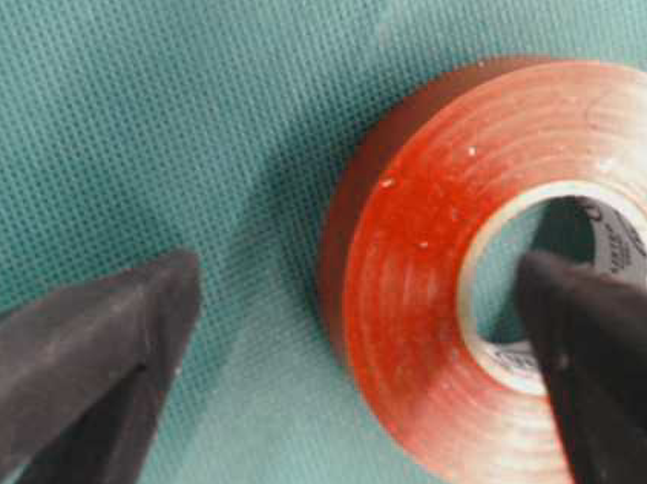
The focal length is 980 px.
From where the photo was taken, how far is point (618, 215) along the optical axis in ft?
0.526

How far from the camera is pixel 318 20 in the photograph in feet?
0.510

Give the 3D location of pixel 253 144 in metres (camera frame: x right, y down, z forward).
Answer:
(-0.011, -0.016, 0.158)

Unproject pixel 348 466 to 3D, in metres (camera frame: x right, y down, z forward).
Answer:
(0.005, 0.041, 0.177)

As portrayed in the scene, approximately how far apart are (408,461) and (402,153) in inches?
2.50

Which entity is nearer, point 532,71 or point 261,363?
point 532,71

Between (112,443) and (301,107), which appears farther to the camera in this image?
(301,107)

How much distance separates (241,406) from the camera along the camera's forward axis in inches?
6.64

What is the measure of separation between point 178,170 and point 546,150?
2.28 inches

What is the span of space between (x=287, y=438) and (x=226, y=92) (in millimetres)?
62

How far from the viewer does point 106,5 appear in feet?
0.480

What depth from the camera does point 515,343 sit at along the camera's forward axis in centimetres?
17.7

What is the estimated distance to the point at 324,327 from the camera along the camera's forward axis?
16.6 centimetres

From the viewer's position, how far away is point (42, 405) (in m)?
0.109

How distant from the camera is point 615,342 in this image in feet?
0.403

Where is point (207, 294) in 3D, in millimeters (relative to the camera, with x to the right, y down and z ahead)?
(-19, 9, 162)

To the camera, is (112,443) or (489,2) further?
(489,2)

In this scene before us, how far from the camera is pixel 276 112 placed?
15.8 centimetres

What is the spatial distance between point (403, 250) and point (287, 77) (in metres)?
0.034

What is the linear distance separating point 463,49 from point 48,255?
76 mm
